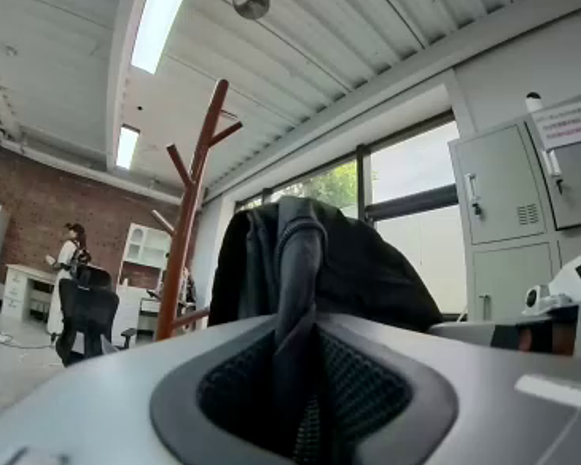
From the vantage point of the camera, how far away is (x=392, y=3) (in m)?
1.067

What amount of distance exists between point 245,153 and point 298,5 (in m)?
2.166

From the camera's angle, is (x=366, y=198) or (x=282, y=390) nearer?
(x=282, y=390)

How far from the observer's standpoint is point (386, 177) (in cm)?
204.9

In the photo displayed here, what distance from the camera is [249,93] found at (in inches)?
80.66

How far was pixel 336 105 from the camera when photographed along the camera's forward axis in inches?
80.83

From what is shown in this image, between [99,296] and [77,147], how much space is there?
3.266 meters

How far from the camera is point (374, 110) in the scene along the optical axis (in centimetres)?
183.1

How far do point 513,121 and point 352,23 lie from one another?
4.192 feet

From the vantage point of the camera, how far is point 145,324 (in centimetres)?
384.1

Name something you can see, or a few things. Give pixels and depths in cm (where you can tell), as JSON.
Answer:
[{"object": "black strap", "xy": [296, 344], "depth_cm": 10.0}, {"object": "rack", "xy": [194, 195]}]

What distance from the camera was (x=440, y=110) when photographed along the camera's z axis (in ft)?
5.303

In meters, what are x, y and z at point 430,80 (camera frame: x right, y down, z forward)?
(1.061, -1.121, 1.420)

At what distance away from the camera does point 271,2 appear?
1.162m

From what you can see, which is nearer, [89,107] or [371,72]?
[371,72]

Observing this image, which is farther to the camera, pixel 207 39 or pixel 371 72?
pixel 371 72

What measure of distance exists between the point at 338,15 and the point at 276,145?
1.715 meters

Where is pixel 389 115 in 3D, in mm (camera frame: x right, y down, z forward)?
(838, -977, 1781)
